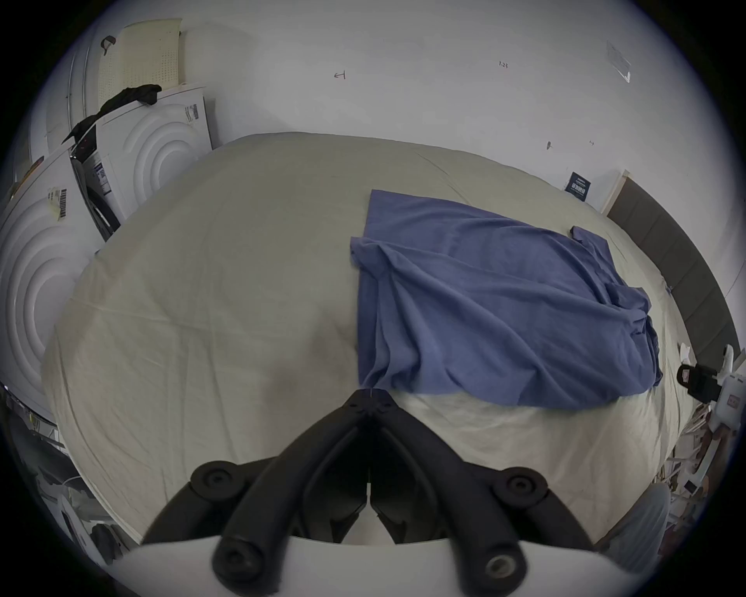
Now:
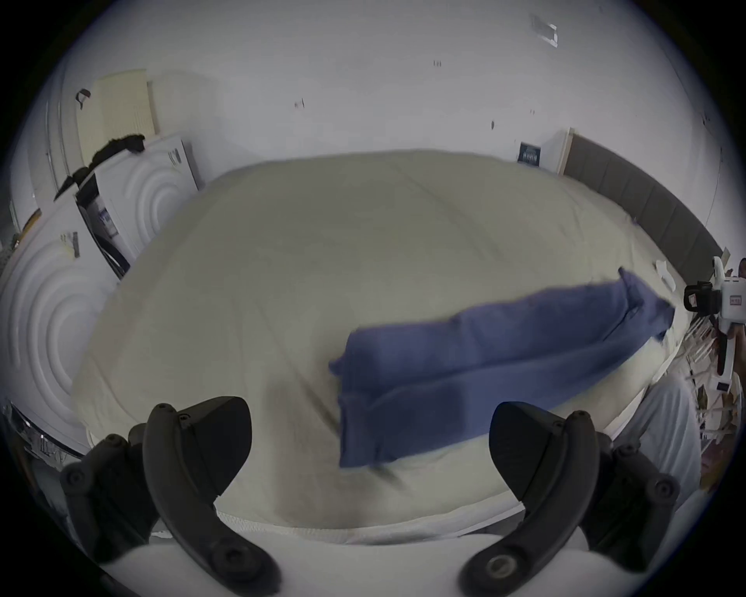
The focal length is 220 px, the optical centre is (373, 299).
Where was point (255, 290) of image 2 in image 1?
[215, 312]
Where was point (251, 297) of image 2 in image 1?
[208, 322]
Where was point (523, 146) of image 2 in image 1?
[574, 176]
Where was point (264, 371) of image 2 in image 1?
[208, 451]
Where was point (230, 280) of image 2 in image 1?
[191, 285]
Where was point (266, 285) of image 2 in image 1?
[231, 308]
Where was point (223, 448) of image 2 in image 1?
on the gripper
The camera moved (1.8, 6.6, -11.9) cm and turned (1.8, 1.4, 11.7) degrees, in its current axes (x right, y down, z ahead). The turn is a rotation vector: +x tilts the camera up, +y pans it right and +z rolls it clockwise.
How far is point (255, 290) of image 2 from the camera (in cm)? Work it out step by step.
Match in image 1: (215, 312)
Lens distortion: too large to triangulate
Depth ~ 30.3 cm
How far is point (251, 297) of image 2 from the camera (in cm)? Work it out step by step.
Match in image 1: (208, 322)
Lens distortion: too large to triangulate
Depth ~ 29.5 cm
